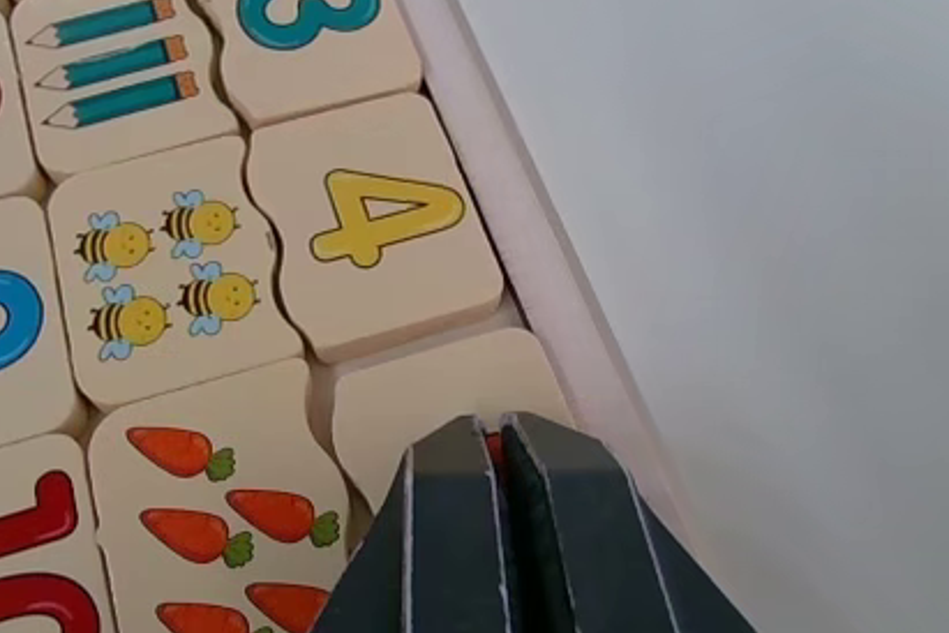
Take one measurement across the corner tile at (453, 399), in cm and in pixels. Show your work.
Physical size ≈ 2.8 cm
Opposite edges: (336, 451), (545, 359)
Size in pixels = √((545 - 336)² + (451 - 359)²) = 228 px
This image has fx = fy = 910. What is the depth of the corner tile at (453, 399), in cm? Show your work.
Distance from the camera = focal length · physical size / size in pixels = 910 · 2.8 / 228 = 11.2 cm
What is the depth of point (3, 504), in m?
0.105
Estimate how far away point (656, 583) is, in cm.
6.8
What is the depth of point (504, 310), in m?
0.118
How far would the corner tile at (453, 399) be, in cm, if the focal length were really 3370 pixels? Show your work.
Distance from the camera = focal length · physical size / size in pixels = 3370 · 2.8 / 228 = 41.4 cm
